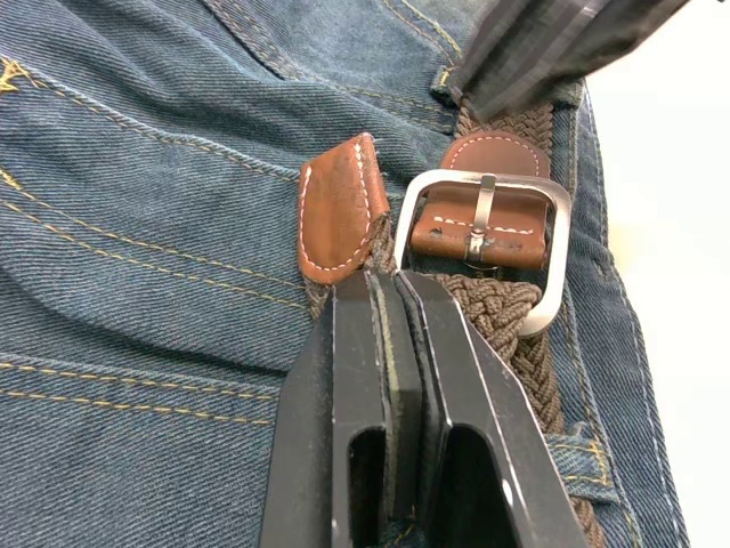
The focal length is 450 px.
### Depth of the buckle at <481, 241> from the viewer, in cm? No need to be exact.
Looks like 11 cm.

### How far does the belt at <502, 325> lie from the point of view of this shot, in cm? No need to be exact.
The camera is 9 cm from the belt at <502, 325>.

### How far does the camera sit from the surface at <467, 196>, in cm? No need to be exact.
12 cm or so.

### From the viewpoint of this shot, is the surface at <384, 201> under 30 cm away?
yes

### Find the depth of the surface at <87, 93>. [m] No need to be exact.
Around 0.11 m.

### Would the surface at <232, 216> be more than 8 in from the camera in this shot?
no

